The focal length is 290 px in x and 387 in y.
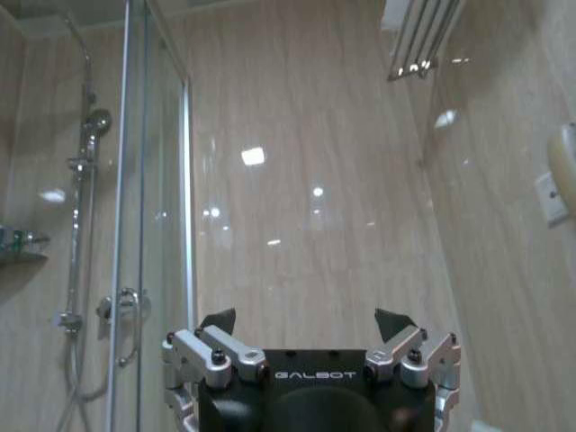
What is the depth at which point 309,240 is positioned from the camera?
1.310 m

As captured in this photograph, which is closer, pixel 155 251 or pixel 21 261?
pixel 155 251

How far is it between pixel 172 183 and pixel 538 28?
1.236m

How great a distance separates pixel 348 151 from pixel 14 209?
62.20 inches

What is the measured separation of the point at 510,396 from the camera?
0.933 meters

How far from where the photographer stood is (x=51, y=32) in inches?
62.69

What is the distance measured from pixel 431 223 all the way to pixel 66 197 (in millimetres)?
1692

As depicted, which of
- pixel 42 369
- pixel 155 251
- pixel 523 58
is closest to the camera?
pixel 523 58

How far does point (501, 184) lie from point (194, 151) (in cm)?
123.8

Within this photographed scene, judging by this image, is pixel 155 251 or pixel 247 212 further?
pixel 247 212

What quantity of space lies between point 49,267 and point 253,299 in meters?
0.921

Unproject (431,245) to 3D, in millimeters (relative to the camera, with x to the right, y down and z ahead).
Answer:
(625, 89, 1286)

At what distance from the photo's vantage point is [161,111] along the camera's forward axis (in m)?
1.196

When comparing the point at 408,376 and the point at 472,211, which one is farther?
the point at 472,211

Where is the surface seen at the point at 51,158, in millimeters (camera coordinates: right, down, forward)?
(-1159, -216, 1423)

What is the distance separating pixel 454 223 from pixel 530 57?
52.9 centimetres

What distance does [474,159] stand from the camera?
3.308ft

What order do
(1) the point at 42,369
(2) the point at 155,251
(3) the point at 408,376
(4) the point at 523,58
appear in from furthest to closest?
(1) the point at 42,369
(2) the point at 155,251
(4) the point at 523,58
(3) the point at 408,376

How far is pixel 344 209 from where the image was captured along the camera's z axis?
1.337m

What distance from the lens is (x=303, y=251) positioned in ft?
4.265

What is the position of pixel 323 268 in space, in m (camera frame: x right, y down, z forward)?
(0.147, 0.164, 1.282)

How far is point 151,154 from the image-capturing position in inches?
41.38

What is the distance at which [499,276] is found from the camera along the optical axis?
0.938 m
